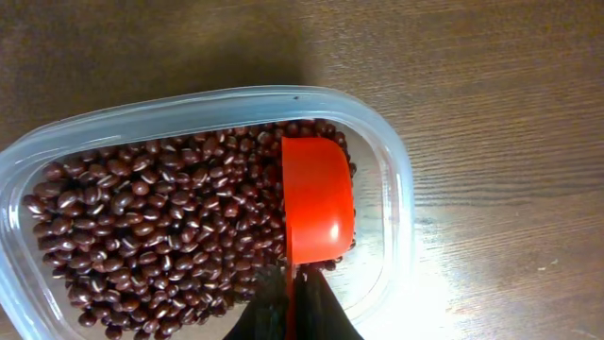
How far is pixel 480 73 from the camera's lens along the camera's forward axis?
185 millimetres

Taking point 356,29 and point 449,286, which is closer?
point 356,29

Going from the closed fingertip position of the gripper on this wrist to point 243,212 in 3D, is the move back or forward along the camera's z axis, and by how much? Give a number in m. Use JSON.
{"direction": "forward", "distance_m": 0.042}

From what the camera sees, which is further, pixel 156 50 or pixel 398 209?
pixel 156 50

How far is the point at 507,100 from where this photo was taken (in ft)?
0.634

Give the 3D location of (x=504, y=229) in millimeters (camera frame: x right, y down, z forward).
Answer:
(153, 45, 226)

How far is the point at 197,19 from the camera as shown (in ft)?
0.513

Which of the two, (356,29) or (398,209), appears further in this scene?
(356,29)

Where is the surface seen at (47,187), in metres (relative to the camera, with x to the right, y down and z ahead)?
(-0.093, 0.007, 0.112)

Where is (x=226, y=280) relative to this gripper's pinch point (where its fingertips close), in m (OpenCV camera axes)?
(-0.033, 0.016, 0.046)

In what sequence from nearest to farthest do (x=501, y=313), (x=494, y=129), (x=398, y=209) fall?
(x=398, y=209), (x=494, y=129), (x=501, y=313)

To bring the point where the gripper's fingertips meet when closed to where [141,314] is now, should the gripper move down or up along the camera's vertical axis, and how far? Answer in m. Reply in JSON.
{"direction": "down", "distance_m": 0.030}

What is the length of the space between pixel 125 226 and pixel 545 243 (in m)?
0.287

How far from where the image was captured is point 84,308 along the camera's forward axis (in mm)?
131

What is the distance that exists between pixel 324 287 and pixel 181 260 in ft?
0.267

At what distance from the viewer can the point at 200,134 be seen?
0.125 metres

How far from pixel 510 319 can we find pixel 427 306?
0.082 m

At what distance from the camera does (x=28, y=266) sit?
0.379 ft

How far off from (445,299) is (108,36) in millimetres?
287

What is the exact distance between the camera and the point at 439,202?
21.1 cm

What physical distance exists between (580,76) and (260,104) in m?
0.217

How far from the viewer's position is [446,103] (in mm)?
188

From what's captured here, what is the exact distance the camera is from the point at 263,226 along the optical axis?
0.138m

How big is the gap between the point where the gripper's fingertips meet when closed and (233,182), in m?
0.055

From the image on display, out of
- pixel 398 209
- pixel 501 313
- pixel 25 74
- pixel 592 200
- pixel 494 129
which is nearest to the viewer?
pixel 398 209

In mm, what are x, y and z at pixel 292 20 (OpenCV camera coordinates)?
(-4, -79, 162)

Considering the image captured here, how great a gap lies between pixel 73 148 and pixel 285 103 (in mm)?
74
